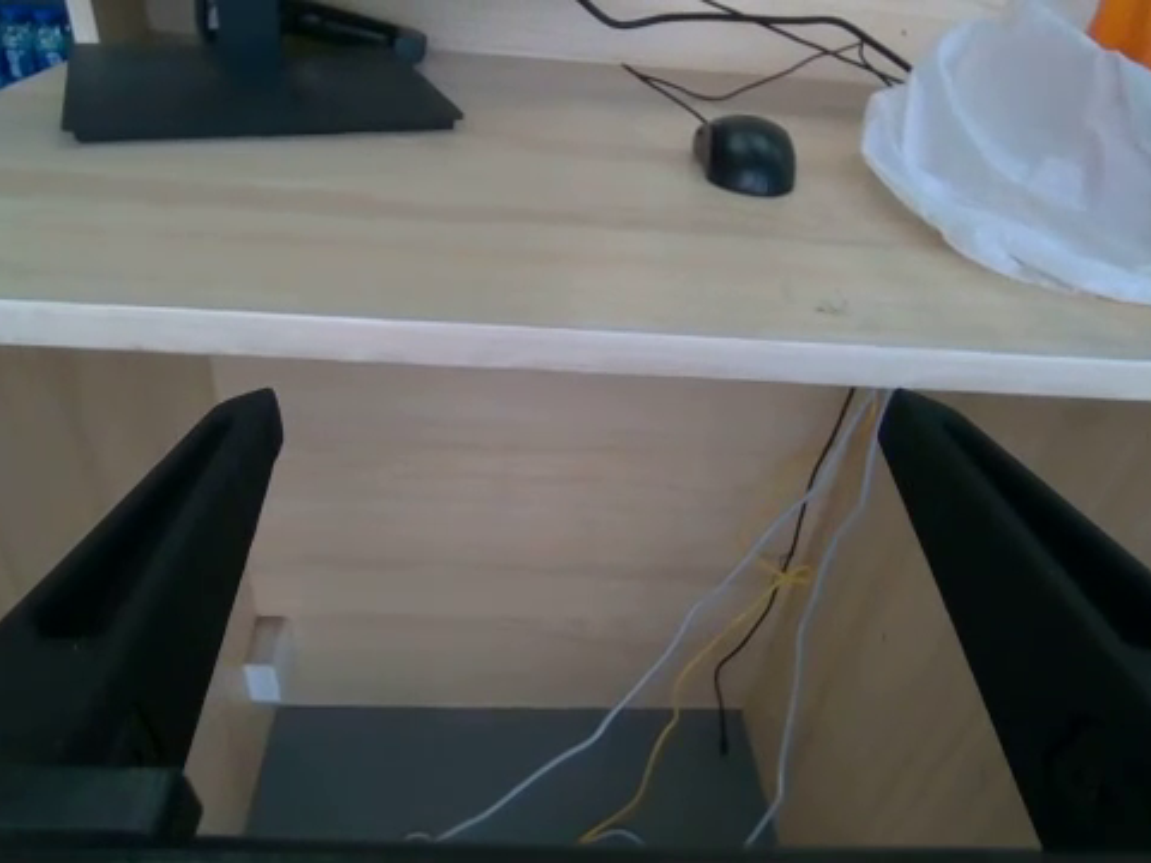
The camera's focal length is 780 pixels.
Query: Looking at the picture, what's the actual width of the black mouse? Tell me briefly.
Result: Something like 57 millimetres.
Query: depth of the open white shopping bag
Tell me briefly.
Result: 354 millimetres.
